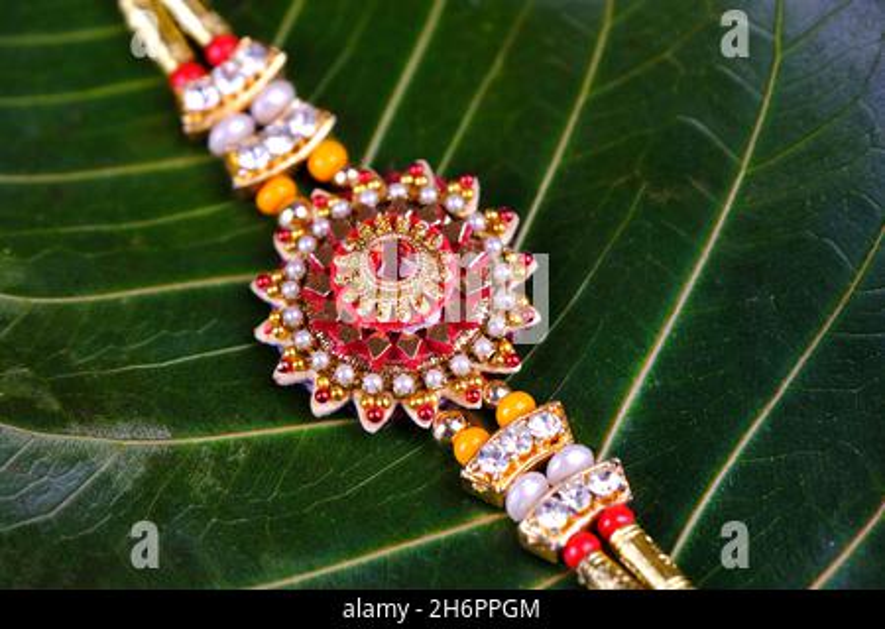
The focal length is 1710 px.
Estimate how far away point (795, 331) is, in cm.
18.9
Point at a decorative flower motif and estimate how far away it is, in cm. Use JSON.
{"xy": [396, 295], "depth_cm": 19.3}
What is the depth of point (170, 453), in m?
0.190
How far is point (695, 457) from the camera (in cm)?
18.5
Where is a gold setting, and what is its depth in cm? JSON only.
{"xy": [516, 453], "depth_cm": 18.4}
